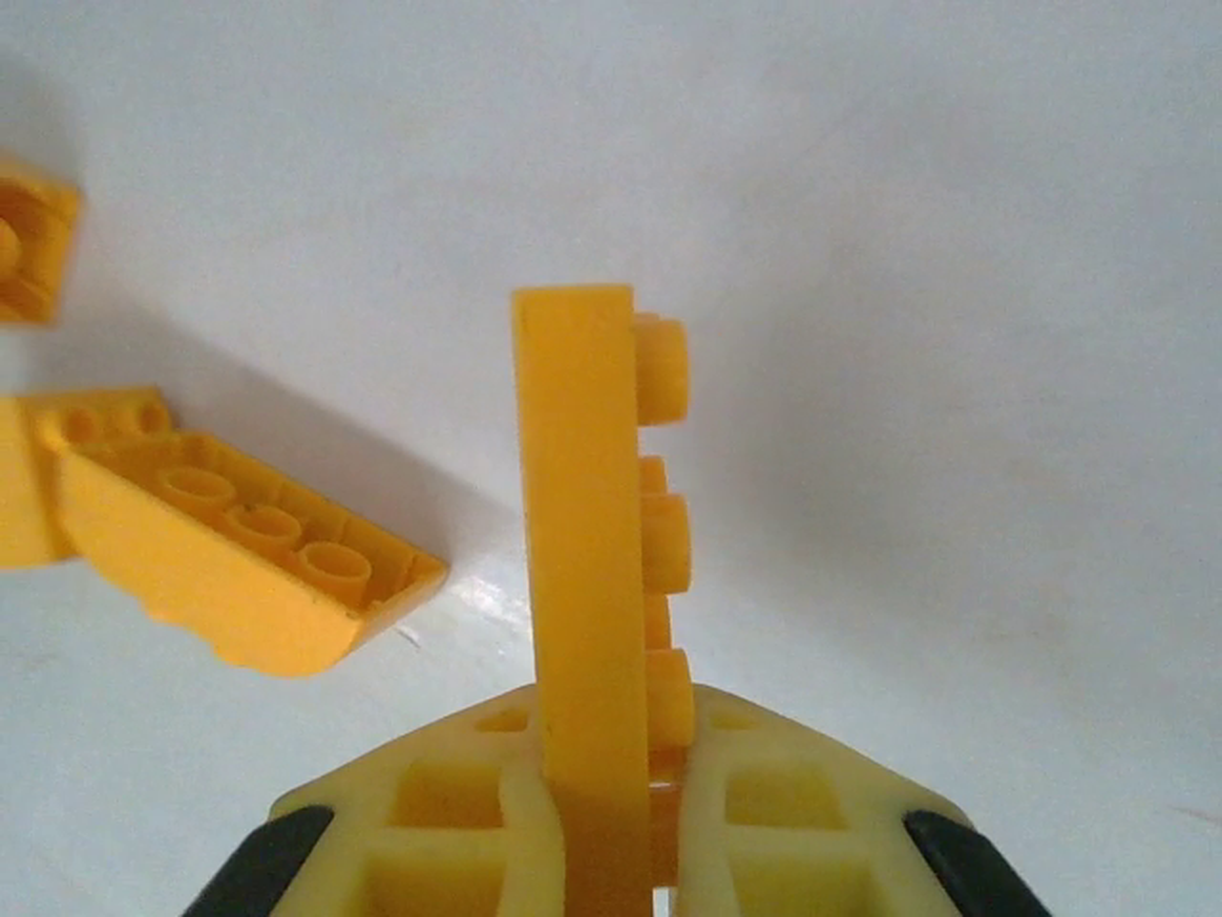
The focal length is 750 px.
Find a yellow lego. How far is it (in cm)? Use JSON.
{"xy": [41, 205], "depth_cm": 15.2}
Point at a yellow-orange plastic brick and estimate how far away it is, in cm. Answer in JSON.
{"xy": [231, 553], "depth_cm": 12.3}
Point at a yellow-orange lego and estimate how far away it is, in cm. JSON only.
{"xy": [600, 367], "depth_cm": 6.0}
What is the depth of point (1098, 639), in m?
0.122
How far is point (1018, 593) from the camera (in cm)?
12.4
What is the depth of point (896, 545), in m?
0.128
